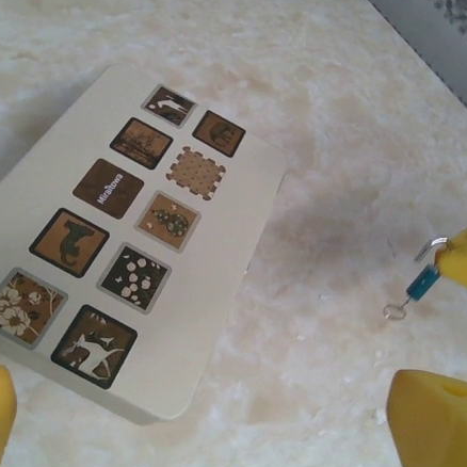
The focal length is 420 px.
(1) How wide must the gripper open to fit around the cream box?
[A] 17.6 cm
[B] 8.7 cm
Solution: A
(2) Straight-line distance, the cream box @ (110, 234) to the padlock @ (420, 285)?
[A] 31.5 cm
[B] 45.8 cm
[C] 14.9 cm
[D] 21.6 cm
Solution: D
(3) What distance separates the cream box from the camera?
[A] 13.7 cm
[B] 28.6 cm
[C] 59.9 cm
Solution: B
